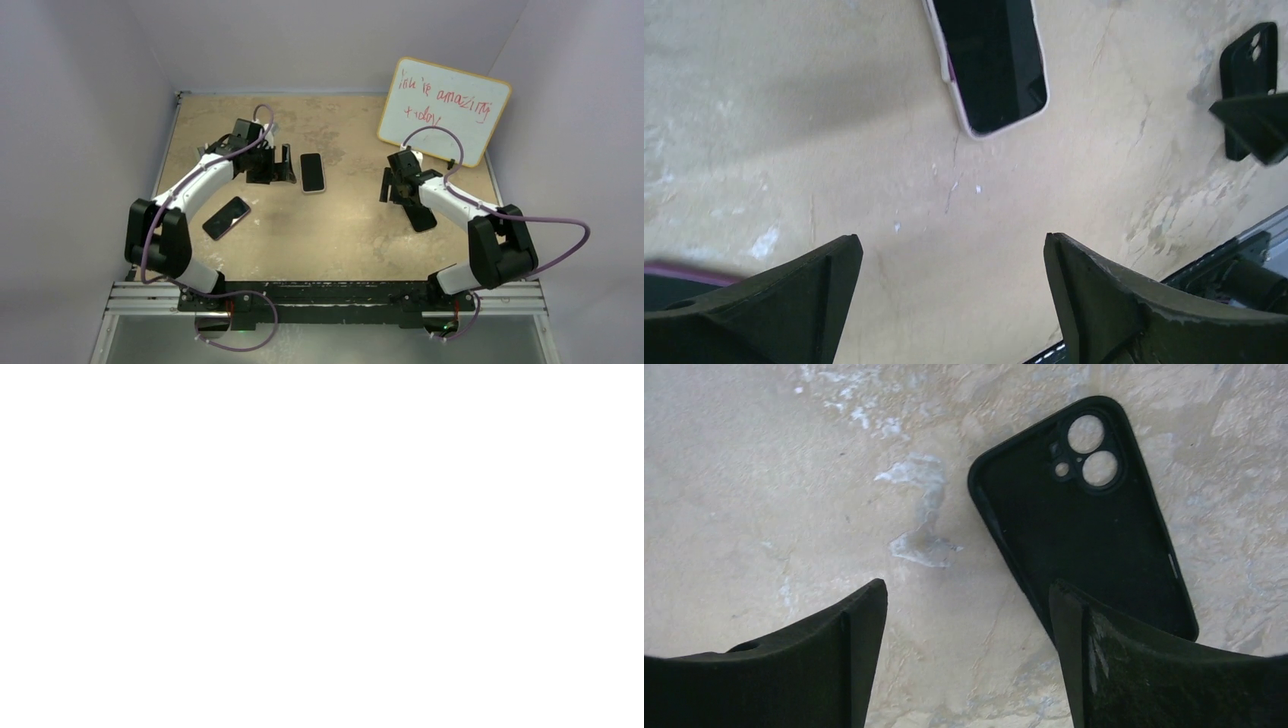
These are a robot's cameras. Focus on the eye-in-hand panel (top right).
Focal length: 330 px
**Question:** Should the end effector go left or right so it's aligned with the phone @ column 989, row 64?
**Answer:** With respect to the fingers, the phone @ column 989, row 64 is located on the right.

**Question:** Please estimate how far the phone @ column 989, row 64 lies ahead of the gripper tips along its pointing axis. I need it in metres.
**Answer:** In the pointing direction, the distance still to close between the jaws and the phone @ column 989, row 64 is 0.131 m.

